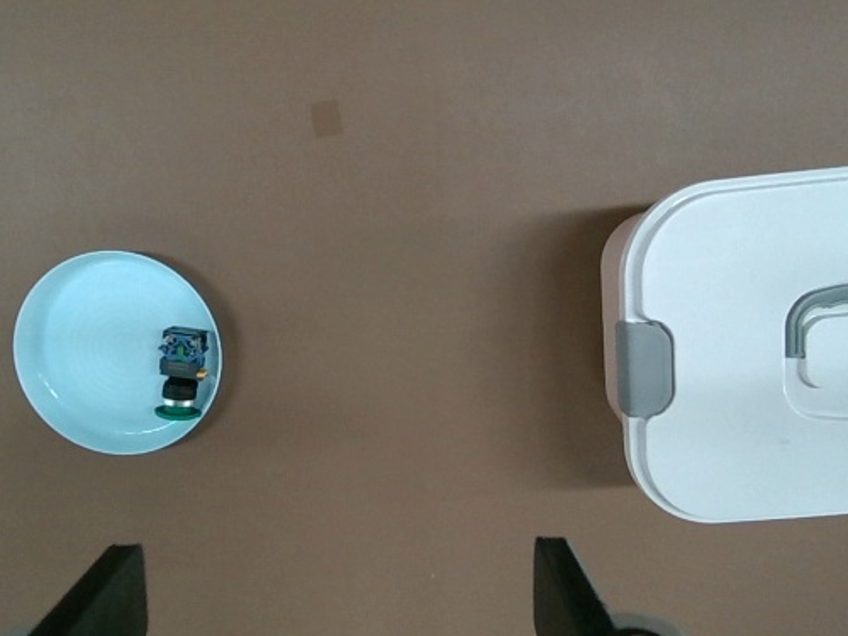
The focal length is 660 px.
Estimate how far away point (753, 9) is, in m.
0.55
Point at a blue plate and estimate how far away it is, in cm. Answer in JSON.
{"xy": [92, 321], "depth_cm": 58.6}
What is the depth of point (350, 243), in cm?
57.8
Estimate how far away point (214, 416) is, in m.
0.60
